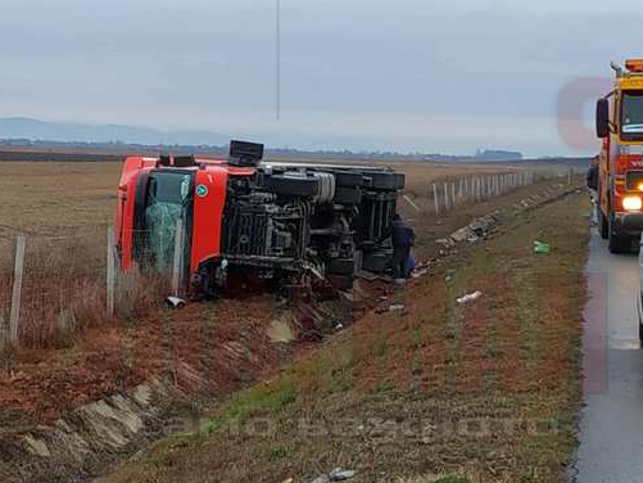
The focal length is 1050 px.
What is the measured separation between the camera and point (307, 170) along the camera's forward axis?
18.5 m

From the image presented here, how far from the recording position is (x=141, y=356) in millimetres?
12383

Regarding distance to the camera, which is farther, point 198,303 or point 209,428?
point 198,303

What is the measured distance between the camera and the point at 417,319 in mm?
13477

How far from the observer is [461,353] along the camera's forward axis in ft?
34.2

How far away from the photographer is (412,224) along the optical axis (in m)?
34.0

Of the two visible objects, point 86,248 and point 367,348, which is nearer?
point 367,348

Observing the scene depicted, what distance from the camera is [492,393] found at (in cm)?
870

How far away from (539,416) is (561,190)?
174ft

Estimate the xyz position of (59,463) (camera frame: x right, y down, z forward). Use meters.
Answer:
(-2.34, 1.98, 9.44)

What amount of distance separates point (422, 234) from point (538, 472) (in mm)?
24061

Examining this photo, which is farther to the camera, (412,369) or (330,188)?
(330,188)

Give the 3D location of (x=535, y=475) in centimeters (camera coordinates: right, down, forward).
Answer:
(131, 143, 643)

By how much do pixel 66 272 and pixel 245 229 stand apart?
3414mm

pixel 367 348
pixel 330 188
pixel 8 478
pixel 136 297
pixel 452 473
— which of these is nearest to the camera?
pixel 452 473

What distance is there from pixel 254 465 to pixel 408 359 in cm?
310

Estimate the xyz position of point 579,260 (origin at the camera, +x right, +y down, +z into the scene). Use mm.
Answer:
(4640, 335, 18856)

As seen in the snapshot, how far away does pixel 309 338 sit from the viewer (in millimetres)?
15733

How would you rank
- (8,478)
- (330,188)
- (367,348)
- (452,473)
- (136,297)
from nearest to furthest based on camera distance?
(452,473) < (8,478) < (367,348) < (136,297) < (330,188)

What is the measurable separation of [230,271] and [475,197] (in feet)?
107

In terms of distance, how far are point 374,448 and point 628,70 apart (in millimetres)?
14786

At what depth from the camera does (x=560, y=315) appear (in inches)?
488

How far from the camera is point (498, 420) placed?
7875 millimetres
